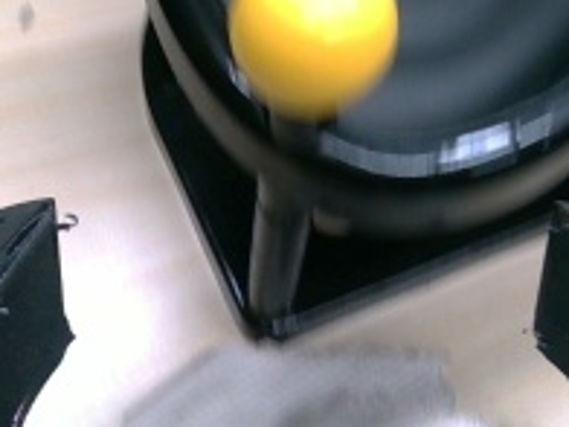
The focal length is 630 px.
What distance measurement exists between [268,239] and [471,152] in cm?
5.7

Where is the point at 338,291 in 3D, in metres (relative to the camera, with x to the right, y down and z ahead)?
(0.019, 0.028, 0.229)

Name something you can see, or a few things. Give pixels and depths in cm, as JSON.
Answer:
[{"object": "yellow ball knob", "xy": [314, 21], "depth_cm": 10.4}]

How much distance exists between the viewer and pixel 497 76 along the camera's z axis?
0.156 m

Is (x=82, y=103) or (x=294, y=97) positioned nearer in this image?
(x=294, y=97)

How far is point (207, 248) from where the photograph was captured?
239 mm

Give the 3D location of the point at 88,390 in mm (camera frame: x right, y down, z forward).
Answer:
(-67, 60, 211)

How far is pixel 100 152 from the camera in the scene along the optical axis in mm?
265

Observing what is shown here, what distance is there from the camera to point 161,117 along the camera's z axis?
0.264m

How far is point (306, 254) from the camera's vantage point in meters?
0.233

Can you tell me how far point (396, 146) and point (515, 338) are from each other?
0.422ft

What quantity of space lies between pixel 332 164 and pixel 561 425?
146 mm

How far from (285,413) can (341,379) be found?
0.023 m

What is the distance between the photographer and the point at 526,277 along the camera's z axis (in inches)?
9.80

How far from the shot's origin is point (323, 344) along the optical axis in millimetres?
228

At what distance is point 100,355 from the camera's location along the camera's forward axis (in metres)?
0.218

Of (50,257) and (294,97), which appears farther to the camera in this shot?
(294,97)
